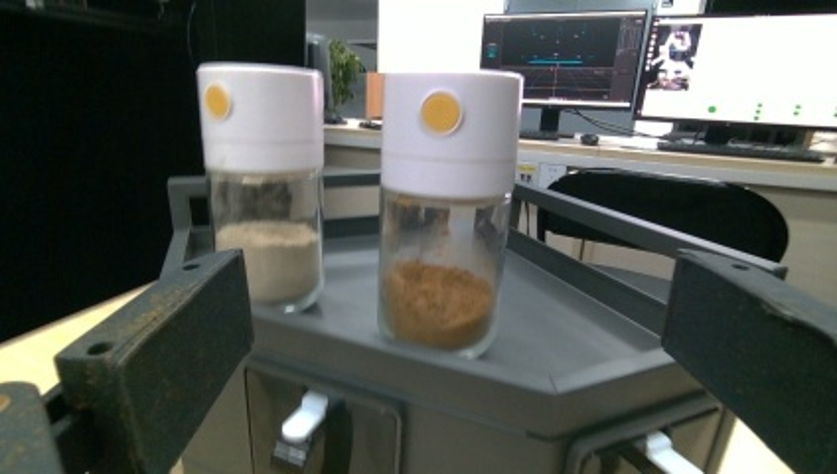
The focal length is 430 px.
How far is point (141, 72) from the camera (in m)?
1.331
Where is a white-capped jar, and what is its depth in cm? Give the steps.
Location: (259, 97)
Edge pixels: (210, 187), (320, 187)
Size in pixels = 320 - 210 = 110 px
Real size ≈ 5.5 cm
Distance = focal length × real size / size in pixels = 430 × 5.5 / 110 = 21.5 cm
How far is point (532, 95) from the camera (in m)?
1.768
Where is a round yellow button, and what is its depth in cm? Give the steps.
Location: (441, 107)
Edge pixels: (441, 93), (441, 133)
Size in pixels = 133 - 93 = 40 px
Real size ≈ 1.5 cm
Distance = focal length × real size / size in pixels = 430 × 1.5 / 40 = 16.1 cm
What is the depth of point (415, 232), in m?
0.189
